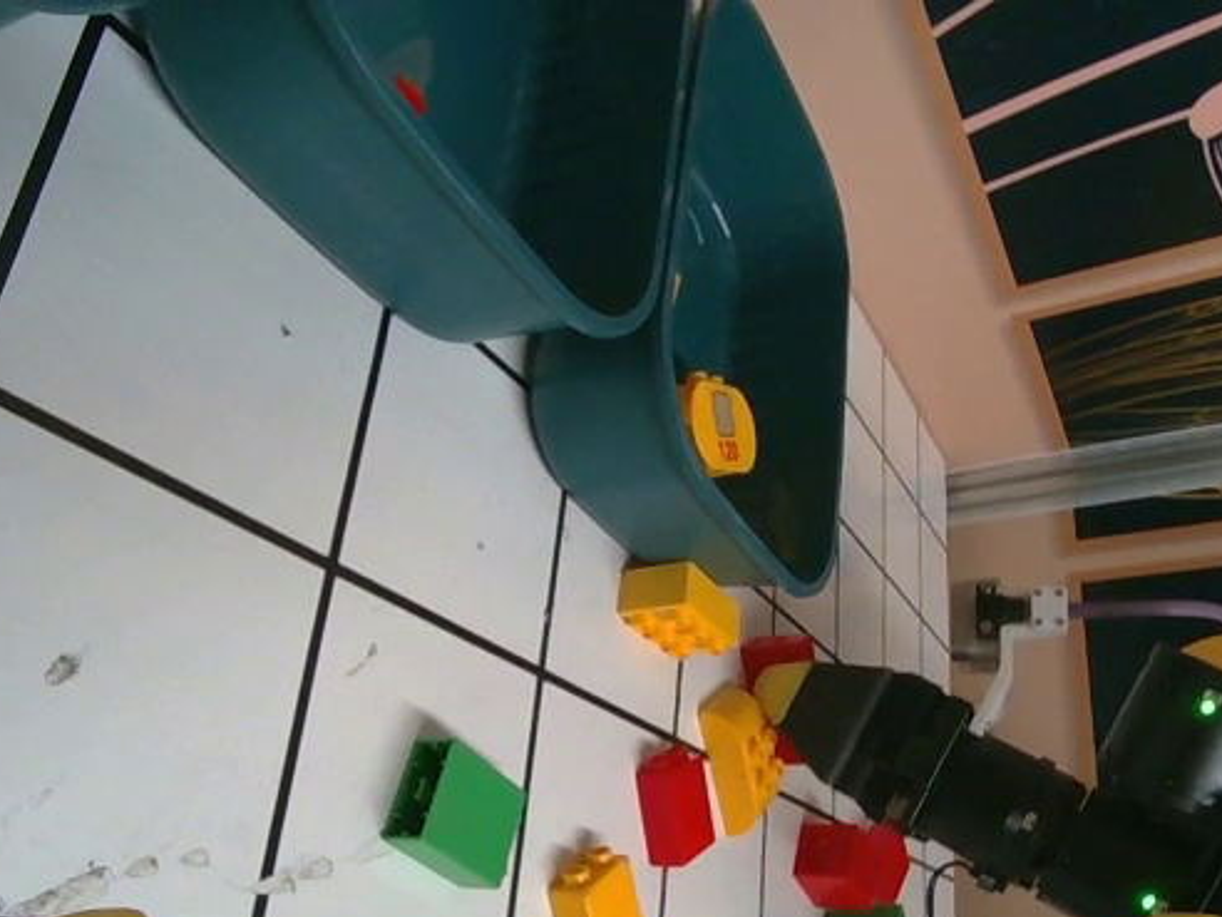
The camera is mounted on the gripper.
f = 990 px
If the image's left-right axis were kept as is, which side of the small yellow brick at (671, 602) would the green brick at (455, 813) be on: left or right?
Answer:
left
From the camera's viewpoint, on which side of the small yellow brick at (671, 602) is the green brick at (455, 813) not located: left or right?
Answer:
right
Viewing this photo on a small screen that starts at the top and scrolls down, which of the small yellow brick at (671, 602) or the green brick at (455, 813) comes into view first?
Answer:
the small yellow brick
